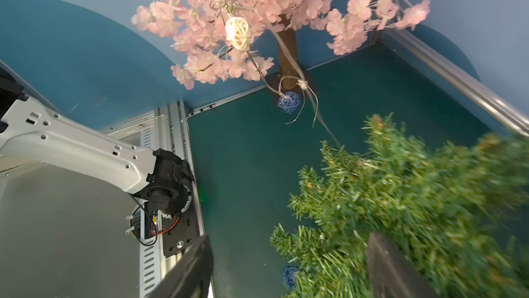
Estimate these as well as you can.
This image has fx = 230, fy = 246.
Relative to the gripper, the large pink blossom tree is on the left.
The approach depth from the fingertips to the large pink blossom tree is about thirty-four centimetres.
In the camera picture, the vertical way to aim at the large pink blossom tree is up.
